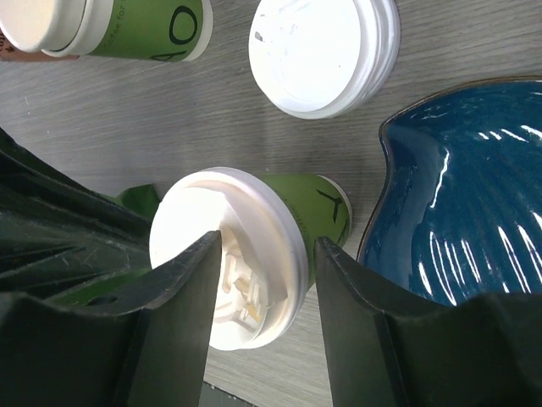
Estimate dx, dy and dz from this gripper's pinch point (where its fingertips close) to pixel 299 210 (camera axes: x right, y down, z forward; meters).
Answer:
(0.016, -0.014, 0.009)

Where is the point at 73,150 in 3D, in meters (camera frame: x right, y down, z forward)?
(-0.258, -0.068, 0.426)

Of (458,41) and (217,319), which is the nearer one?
(217,319)

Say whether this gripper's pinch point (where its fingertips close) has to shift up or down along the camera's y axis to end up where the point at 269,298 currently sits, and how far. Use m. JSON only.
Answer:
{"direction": "down", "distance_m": 0.022}

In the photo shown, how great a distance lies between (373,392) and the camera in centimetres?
7.2

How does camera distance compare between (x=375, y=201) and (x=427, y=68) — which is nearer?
(x=427, y=68)

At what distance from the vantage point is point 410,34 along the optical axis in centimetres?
19.4

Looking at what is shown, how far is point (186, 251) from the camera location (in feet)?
0.382

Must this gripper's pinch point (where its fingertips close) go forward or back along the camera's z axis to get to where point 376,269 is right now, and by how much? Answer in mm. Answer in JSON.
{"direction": "forward", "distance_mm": 52}

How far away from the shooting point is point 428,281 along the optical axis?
197 millimetres

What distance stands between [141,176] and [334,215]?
0.243m

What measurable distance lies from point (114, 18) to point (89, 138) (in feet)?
0.796

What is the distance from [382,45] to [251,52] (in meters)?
0.084

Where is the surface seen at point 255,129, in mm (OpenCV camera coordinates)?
(-14, -59, 266)

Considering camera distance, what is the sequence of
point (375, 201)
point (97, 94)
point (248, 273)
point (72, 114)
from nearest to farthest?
point (248, 273), point (375, 201), point (97, 94), point (72, 114)

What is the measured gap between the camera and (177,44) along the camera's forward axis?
25.0 centimetres

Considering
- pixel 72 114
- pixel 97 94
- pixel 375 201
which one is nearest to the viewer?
pixel 375 201

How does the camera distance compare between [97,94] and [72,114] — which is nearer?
[97,94]

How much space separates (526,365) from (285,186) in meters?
0.141

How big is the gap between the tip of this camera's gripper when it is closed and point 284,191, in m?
0.028

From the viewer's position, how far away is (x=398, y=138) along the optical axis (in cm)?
18.0

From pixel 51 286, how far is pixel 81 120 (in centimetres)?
30.6

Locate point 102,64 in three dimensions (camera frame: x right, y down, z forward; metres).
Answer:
(-0.187, -0.153, 0.361)

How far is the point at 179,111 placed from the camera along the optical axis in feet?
1.013

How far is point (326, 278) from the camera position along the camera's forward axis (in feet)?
0.383

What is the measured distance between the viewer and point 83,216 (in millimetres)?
175

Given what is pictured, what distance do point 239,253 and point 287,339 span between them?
17.7cm
